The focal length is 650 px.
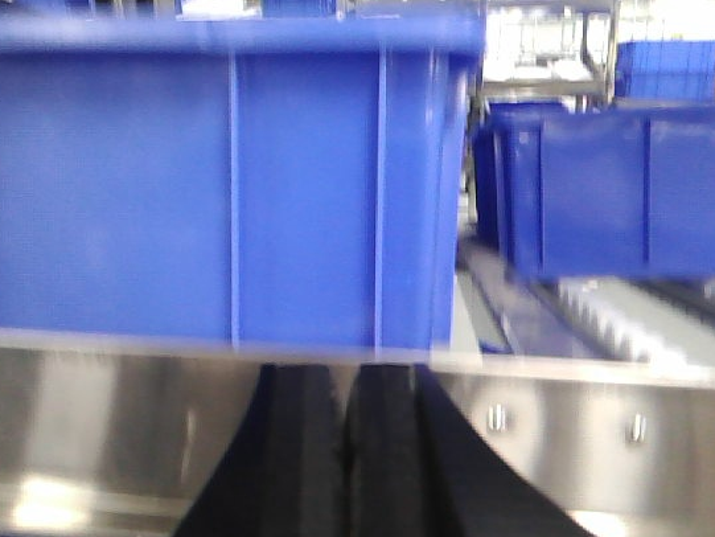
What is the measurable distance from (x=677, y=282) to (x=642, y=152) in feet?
0.576

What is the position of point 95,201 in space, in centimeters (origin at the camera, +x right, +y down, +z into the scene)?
(-12.5, -3.2, 31.8)

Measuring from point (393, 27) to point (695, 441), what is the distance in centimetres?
21.6

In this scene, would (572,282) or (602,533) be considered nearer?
(602,533)

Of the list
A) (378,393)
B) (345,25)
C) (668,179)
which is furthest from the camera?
(668,179)

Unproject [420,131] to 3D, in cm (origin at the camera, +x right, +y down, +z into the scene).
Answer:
(2.8, -6.1, 29.9)

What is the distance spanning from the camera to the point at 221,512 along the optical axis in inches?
3.11

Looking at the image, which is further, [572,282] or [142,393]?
[572,282]

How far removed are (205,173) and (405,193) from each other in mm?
94

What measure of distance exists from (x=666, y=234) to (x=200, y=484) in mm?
567

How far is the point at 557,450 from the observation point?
0.301m

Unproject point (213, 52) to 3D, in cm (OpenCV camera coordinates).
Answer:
(-6.4, -9.6, 29.4)

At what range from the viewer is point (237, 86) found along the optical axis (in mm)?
297

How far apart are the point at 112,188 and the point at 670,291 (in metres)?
0.665

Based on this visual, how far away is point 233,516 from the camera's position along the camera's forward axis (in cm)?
7.8

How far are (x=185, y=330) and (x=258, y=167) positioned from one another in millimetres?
86

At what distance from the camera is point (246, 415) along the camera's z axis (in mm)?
101

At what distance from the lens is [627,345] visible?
48.6cm

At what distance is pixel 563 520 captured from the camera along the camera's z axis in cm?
7.5

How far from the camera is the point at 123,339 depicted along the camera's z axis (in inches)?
12.84

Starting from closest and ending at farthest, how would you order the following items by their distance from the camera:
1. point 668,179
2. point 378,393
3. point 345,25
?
point 378,393
point 345,25
point 668,179

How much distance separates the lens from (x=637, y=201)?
0.695m

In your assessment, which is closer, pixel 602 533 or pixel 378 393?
pixel 378 393
